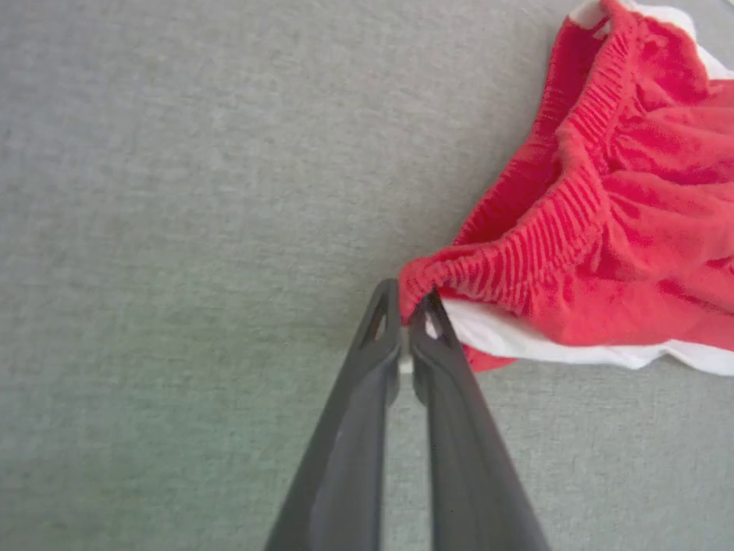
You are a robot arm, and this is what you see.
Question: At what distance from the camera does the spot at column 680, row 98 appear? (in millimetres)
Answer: 173

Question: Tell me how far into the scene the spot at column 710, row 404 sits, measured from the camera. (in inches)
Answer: 7.7

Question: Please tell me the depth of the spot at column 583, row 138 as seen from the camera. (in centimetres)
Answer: 13.8

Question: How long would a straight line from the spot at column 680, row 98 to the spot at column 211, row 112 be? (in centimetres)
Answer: 21.4

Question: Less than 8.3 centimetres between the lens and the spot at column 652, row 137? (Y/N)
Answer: N.

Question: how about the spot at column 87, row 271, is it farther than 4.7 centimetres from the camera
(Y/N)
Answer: Y.

